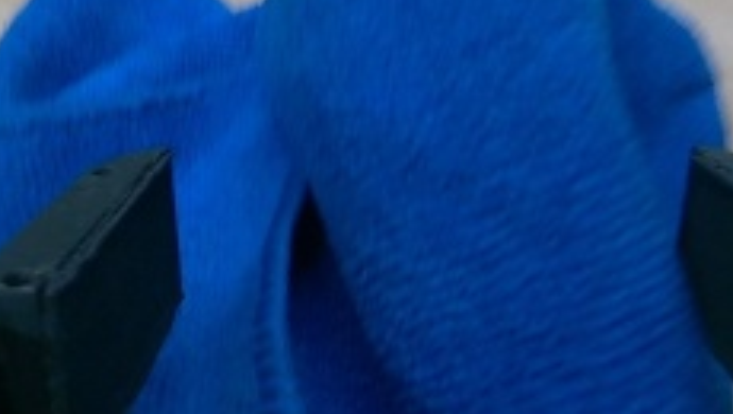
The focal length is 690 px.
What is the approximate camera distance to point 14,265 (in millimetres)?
67

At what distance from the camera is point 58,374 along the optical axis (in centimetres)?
6.6

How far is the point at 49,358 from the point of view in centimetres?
6.5

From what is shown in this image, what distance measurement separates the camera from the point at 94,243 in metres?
0.07

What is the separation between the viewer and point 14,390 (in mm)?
66

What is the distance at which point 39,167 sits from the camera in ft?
0.48

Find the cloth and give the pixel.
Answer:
(460,128)

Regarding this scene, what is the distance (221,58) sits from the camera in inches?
6.60

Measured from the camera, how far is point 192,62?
16.7cm

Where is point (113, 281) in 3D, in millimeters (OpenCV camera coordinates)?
(-28, 8, 77)

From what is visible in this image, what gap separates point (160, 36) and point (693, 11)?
0.14 m

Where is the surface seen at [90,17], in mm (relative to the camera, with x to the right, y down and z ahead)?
(-69, -48, 170)
